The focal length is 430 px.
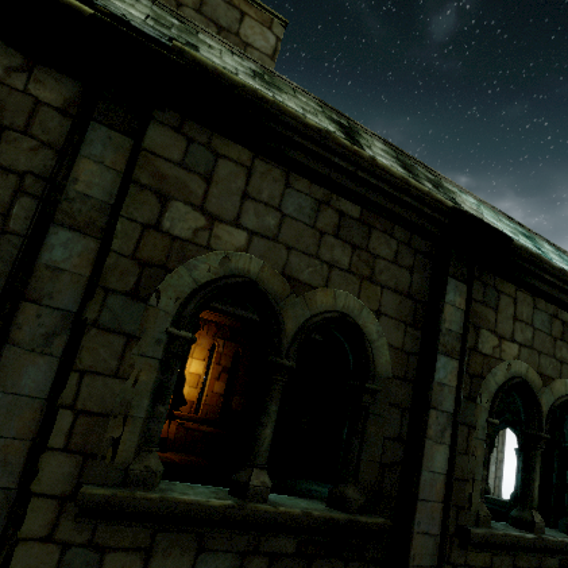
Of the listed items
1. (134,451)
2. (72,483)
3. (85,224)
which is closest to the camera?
(72,483)

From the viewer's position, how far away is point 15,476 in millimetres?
2854

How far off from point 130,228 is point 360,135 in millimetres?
3851

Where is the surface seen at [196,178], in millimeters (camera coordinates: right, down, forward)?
(-730, -875, 3805)

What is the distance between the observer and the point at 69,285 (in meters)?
3.24

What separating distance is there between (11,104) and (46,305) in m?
1.52

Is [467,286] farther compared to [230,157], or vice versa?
[467,286]

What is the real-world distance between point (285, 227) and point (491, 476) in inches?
803

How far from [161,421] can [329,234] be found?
232cm

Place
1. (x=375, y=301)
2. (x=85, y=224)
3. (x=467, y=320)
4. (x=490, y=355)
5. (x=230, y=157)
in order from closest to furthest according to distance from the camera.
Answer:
(x=85, y=224)
(x=230, y=157)
(x=375, y=301)
(x=467, y=320)
(x=490, y=355)

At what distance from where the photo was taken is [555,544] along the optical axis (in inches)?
185

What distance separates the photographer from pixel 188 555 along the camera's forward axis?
3168 mm

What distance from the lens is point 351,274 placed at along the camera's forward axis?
14.2 feet

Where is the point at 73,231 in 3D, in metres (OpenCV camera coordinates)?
(-1.54, -0.37, 3.33)

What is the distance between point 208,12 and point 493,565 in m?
7.60

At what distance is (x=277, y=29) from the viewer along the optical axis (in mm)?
6484

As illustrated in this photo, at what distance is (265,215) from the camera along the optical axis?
4.03m

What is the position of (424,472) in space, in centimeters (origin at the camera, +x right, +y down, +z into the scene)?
(141, 190, 411)

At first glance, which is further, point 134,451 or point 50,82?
point 50,82

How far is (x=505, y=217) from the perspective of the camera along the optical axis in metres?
7.51

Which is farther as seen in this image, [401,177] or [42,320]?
[401,177]

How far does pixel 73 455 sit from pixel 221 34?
17.8 feet

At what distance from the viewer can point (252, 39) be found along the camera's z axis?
6258 millimetres
